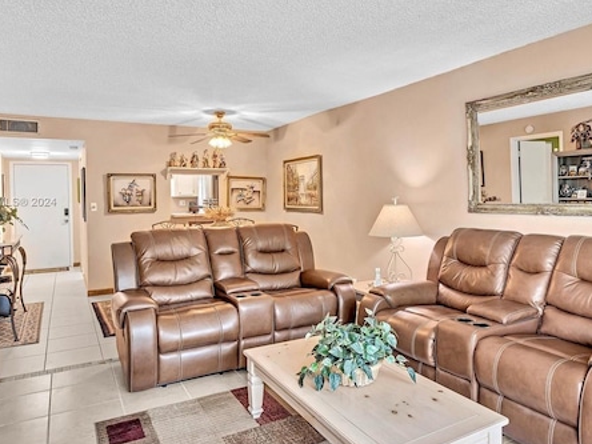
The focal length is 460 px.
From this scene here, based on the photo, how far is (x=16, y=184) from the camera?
330 inches

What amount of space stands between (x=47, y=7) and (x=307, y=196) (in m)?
4.06

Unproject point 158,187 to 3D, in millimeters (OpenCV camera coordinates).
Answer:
(-1986, -510, 6650)

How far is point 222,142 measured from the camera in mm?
5303

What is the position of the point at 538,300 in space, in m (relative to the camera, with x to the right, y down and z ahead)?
(1.51, 0.49, 2.81)

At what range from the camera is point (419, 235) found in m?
3.98

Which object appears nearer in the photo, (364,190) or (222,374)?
(222,374)

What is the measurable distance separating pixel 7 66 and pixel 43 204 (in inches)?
215

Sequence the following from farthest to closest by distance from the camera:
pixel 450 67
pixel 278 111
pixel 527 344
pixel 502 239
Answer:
1. pixel 278 111
2. pixel 450 67
3. pixel 502 239
4. pixel 527 344

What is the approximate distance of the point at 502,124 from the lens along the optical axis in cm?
348

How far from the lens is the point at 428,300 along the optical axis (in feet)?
11.2

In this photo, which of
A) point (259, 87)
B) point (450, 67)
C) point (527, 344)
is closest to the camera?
point (527, 344)

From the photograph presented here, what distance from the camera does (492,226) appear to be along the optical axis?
360 centimetres

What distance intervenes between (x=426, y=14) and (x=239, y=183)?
190 inches

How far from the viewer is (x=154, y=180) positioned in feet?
21.7

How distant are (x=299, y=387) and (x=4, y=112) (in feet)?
17.7

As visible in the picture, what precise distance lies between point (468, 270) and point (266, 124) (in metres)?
4.12

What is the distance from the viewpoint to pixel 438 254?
11.9 ft

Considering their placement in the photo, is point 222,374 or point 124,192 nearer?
point 222,374

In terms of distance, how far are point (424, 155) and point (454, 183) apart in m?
0.45

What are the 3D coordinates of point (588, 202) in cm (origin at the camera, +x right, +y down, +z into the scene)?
(193, -13, 293)

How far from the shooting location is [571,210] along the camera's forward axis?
3037mm

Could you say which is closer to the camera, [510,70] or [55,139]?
[510,70]
